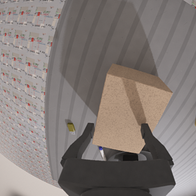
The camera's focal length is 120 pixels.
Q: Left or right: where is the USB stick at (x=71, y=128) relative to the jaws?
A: Left, that's it.
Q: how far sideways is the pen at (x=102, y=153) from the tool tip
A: About 0.04 meters left, I think.
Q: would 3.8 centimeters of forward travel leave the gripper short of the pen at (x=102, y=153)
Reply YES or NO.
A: YES
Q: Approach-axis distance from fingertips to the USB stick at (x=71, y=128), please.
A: Around 0.08 meters to go.
